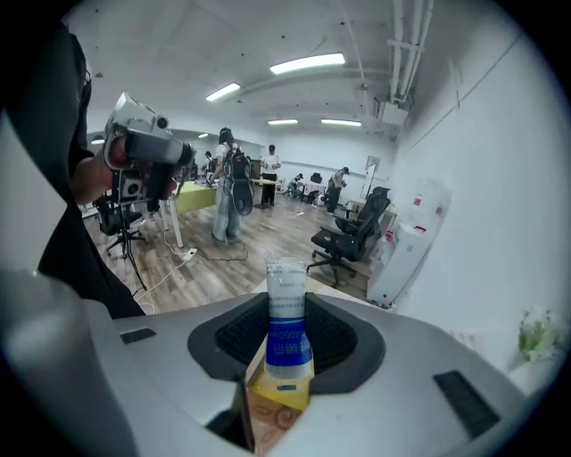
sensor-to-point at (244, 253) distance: 1.75 metres.
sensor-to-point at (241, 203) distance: 1.73 metres.
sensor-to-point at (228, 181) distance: 1.64 metres.
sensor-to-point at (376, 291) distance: 1.19 metres.
